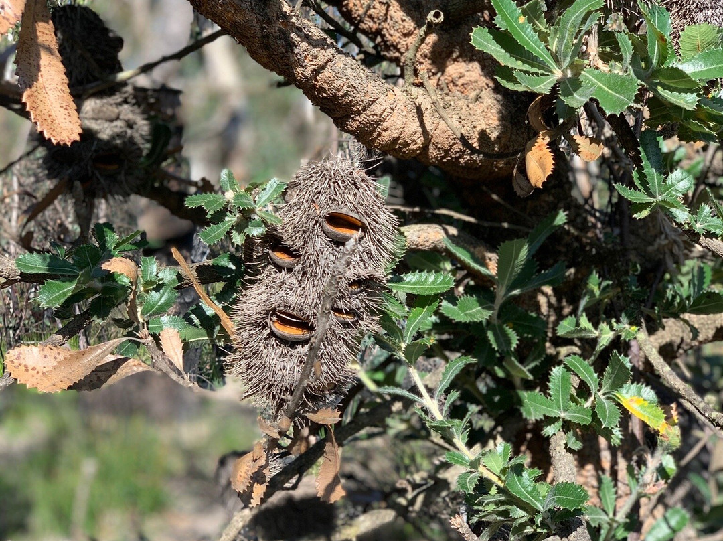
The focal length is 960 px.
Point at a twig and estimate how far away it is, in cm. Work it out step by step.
Location: (319, 329)
Edge pixels: (283, 432), (354, 235)
Span in pixels = √((354 − 283)² + (432 − 235)²) = 209 px
Actual span ≈ 10.2 cm
Depth = focal length × actual span ÷ span in pixels = 960 × 10.2 ÷ 209 = 46.9 cm
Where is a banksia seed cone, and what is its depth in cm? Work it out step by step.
Location: (303, 288)
Edge pixels: (270, 418), (353, 164)
Span in pixels = √((353 − 270)² + (418 − 164)²) = 267 px
Actual span ≈ 13.8 cm
Depth = focal length × actual span ÷ span in pixels = 960 × 13.8 ÷ 267 = 49.6 cm
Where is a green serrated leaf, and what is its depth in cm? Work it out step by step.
Location: (507, 51)
Edge pixels: (472, 32), (549, 72)
Span in pixels = √((549 − 472)² + (72 − 32)²) = 87 px
Actual span ≈ 4.7 cm
Depth = focal length × actual span ÷ span in pixels = 960 × 4.7 ÷ 87 = 51.9 cm
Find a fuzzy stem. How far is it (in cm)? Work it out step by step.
Location: (440, 416)
Edge pixels: (407, 366), (499, 486)
Span in pixels = √((499 − 407)² + (486 − 366)²) = 151 px
Actual span ≈ 8.8 cm
Depth = focal length × actual span ÷ span in pixels = 960 × 8.8 ÷ 151 = 55.9 cm
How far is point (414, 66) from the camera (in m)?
0.628
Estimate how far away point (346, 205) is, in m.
0.493
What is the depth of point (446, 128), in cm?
60.4
